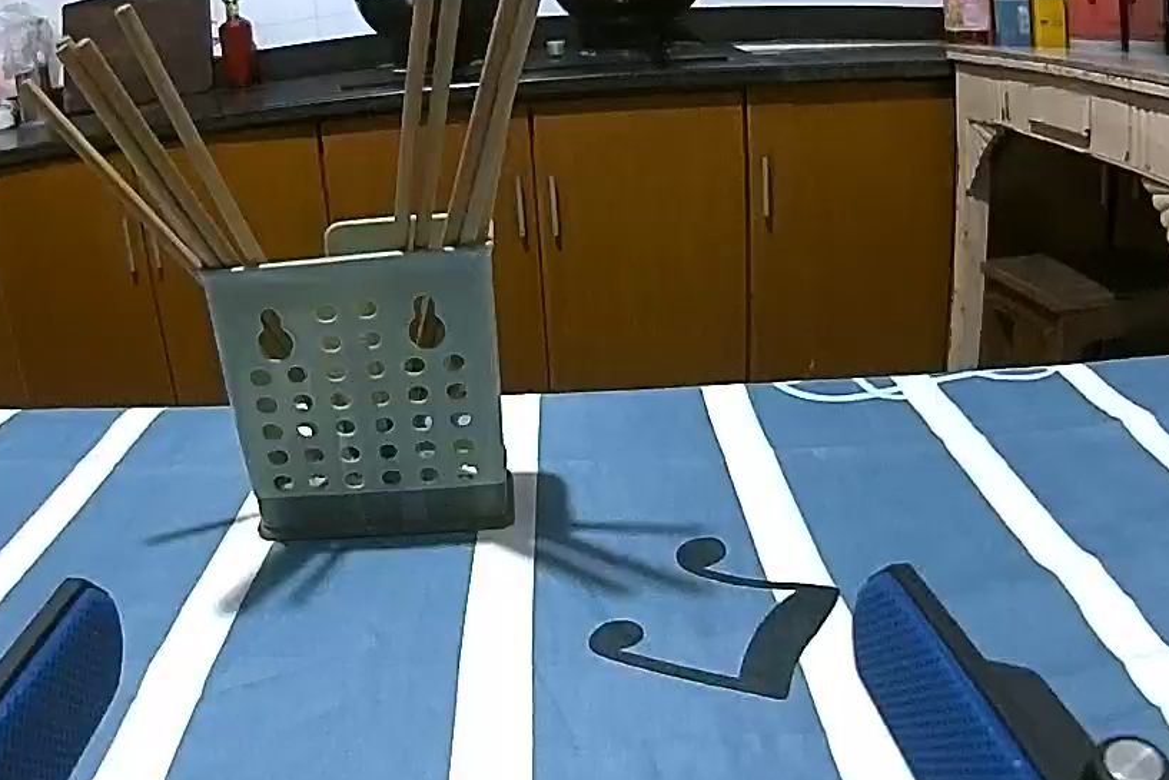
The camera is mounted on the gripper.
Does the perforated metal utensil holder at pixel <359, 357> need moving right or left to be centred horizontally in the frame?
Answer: Right.
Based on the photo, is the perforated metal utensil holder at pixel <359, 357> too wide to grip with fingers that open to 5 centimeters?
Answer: Yes.
